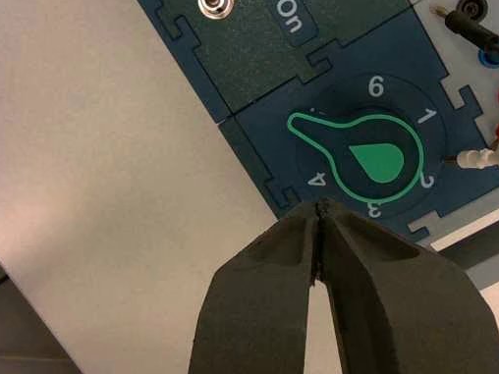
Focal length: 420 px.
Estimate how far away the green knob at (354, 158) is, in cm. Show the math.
Real size ≈ 3.6 cm
Edges: (354, 198), (356, 118)
Size in pixels = √((356 - 354)² + (198 - 118)²) = 80 px
Depth = focal length · real size / size in pixels = 420 · 3.6 / 80 = 18.9 cm
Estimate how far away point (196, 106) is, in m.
0.297
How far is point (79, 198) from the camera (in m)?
0.317
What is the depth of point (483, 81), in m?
0.195
